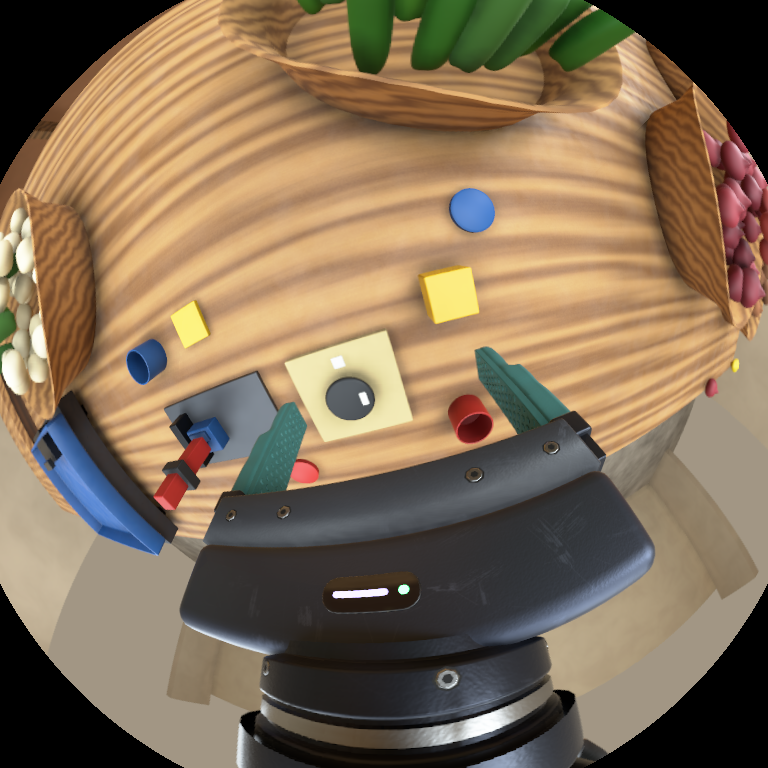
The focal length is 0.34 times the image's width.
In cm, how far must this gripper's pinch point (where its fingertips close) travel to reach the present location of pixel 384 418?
19.4

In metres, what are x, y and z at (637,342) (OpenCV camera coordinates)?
(0.461, -0.075, 0.311)

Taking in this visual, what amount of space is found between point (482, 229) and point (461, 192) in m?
0.047

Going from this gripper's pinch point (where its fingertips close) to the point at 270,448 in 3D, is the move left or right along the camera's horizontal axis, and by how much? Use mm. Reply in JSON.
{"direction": "left", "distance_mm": 56}

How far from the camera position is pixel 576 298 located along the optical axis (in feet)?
0.918

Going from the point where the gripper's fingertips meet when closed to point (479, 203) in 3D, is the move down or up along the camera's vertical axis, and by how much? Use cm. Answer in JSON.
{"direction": "up", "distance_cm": 19.8}

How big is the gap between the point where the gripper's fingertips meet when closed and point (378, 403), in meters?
0.180

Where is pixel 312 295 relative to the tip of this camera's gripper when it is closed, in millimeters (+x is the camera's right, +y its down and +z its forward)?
(-82, -104, 123)

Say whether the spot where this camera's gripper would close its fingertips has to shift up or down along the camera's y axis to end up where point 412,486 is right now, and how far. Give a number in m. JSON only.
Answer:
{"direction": "down", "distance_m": 0.021}

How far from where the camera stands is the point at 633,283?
262 mm

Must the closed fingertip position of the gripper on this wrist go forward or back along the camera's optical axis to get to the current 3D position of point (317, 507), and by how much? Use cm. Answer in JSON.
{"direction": "back", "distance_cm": 9.2}

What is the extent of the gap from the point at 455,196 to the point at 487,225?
4.7cm

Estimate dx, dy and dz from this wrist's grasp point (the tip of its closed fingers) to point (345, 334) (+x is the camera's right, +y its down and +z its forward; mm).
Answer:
(-46, -62, 147)

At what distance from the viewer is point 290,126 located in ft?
0.575

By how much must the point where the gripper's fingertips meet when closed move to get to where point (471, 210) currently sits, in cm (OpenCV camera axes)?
(9.3, -18.9, 7.3)

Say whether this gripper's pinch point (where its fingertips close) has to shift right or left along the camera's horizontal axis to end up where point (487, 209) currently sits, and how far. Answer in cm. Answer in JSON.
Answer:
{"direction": "right", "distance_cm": 11.2}

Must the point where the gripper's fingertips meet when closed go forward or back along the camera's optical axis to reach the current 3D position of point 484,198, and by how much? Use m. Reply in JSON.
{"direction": "forward", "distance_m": 0.066}

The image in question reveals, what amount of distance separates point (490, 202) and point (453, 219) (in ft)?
0.161

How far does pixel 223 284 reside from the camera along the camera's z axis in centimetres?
26.0

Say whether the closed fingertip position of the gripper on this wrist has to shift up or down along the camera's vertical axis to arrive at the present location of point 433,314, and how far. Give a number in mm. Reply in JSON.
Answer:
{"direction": "up", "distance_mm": 73}
